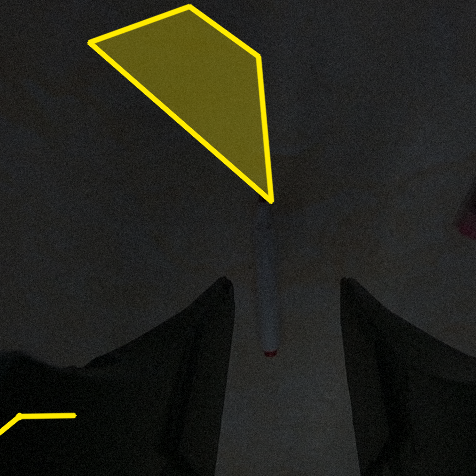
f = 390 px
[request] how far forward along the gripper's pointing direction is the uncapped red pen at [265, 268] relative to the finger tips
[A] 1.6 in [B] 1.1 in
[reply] [B]
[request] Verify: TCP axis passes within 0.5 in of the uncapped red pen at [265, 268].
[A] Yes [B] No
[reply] [B]
